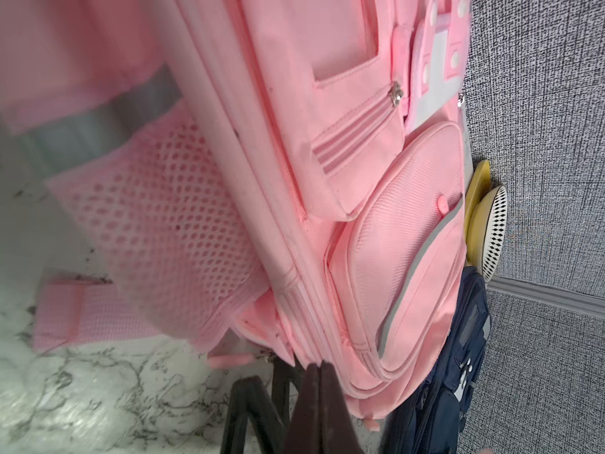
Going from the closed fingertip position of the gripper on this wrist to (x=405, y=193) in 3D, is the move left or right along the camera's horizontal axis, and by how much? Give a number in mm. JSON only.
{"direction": "right", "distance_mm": 72}

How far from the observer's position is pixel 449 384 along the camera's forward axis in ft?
1.413

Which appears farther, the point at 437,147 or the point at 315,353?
the point at 437,147

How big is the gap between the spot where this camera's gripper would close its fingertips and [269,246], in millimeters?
47

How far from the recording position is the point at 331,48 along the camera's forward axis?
10.1 centimetres

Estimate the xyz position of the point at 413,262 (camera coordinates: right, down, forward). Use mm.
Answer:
(91, 28, 205)

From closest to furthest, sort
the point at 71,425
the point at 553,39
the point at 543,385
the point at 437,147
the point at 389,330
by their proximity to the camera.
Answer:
the point at 71,425 < the point at 389,330 < the point at 437,147 < the point at 553,39 < the point at 543,385

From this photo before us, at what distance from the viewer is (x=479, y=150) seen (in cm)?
52.0

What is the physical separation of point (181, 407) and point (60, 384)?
0.062 meters

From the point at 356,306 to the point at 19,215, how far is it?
14.9 cm

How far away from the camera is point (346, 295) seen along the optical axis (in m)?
0.138

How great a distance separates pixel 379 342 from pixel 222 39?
177mm

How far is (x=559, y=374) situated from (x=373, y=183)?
0.886 meters

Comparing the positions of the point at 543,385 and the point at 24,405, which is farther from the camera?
the point at 543,385

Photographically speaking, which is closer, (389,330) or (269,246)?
(269,246)

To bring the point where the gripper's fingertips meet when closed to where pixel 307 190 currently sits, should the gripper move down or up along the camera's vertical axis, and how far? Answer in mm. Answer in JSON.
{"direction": "up", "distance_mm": 64}

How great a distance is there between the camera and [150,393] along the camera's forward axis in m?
0.138

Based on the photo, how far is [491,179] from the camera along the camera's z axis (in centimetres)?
56.0

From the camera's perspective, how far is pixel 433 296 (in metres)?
0.238

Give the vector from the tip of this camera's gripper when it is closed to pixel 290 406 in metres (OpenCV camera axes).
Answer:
(-0.011, 0.069, 0.087)

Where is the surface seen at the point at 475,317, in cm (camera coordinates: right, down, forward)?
(33.5, 16.4, 47.7)

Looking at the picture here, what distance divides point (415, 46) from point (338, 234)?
120mm

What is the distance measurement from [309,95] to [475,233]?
54.2 cm

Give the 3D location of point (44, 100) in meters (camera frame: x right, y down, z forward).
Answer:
(-0.063, -0.029, 0.065)

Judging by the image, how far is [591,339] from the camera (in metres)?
0.635

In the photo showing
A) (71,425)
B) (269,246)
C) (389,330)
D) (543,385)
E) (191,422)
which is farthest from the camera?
(543,385)

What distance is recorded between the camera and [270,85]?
0.079 meters
